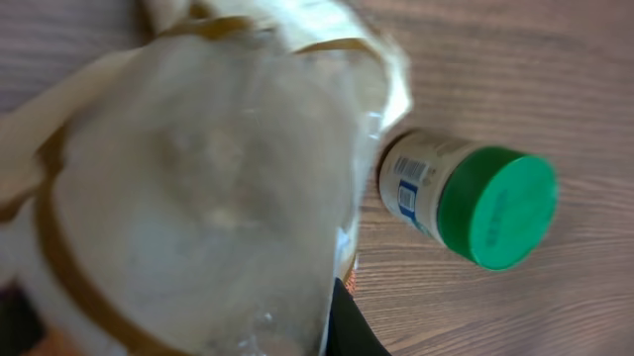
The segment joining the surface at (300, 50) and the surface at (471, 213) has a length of 0.120 m.
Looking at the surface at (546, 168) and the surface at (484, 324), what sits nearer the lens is the surface at (546, 168).
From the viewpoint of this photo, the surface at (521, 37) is 0.243 m away.
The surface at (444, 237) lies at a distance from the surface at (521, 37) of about 0.177 m.
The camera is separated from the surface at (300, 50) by 0.170 m.
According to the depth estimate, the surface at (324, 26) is 0.172 m from the camera.
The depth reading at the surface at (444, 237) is 0.178 m.
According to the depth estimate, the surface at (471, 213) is 0.157 m from the camera.
